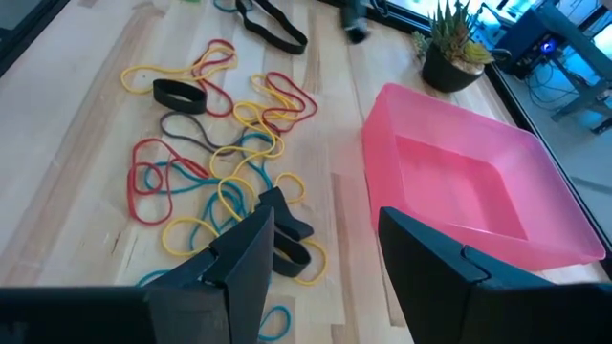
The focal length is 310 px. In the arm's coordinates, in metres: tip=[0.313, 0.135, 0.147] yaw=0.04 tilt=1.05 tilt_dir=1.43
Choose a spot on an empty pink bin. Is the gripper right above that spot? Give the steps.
Empty pink bin: pixel (469, 182)
Spot straight below the gripper: (255, 323)
Offset right in the image ≈ 0.282 m
Offset up in the image ≈ 0.199 m
Image right, in the arm's axes = (cos(yaw), sin(yaw)) = (cos(0.04), sin(0.04)) = (0.999, 0.040)
Image up, in the arm's axes = (-sin(yaw), cos(yaw)) = (-0.040, 0.999)
Move = offset right × image right + offset up × image up = 0.282 × (0.999, 0.040) + 0.199 × (-0.040, 0.999) = (0.274, 0.210) m
Goal = tip + move = (0.313, 0.135) + (0.274, 0.210) = (0.587, 0.345) m
Distance to move = √(0.274² + 0.210²) = 0.345 m
Lined up (within 0.02 m)? 0.345 ≥ 0.02, so no
